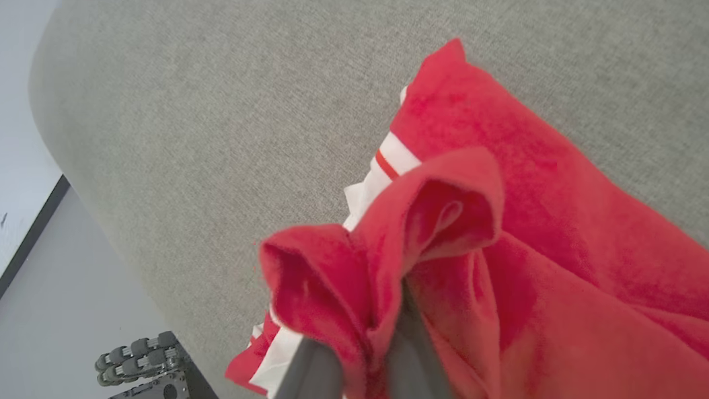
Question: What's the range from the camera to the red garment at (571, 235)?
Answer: 11.2 cm

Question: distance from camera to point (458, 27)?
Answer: 16.2 cm

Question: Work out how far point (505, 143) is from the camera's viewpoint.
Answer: 11.5 cm

